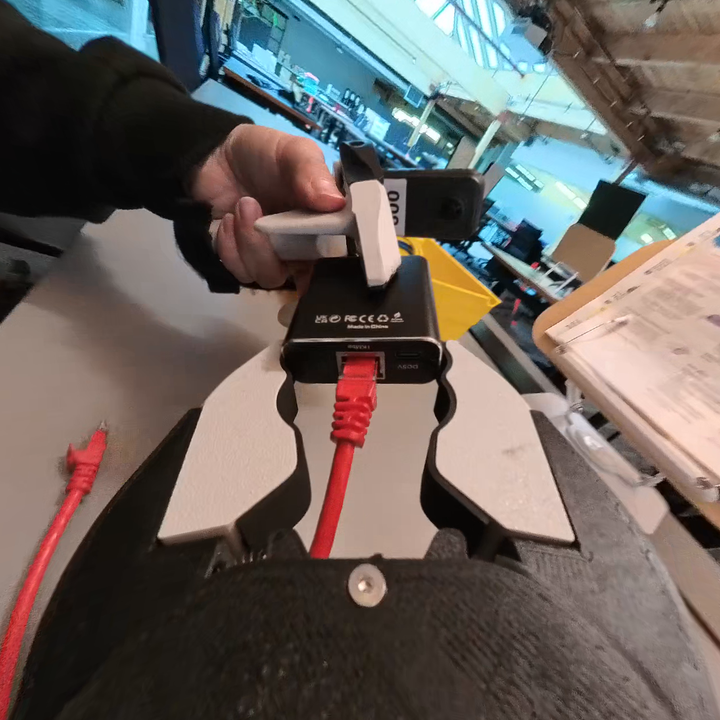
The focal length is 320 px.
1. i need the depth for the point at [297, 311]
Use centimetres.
11.9
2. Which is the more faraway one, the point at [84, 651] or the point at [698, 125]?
point at [698, 125]
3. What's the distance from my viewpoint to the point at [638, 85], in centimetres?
483.7
